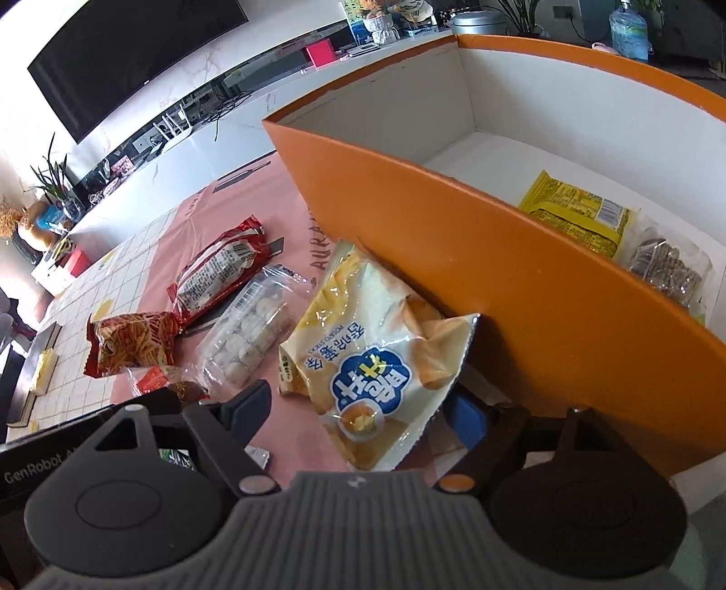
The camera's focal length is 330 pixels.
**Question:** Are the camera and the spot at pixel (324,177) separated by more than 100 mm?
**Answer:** yes

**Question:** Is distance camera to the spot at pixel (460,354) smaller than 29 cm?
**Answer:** yes

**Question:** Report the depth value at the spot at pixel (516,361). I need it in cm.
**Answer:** Maybe 12.7 cm.

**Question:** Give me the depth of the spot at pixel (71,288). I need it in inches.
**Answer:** Looks like 21.1 in.

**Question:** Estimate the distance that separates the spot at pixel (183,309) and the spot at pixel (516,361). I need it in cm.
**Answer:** That's roughly 26.9 cm.

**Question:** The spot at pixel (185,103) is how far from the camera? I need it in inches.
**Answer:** Maybe 56.6 in.

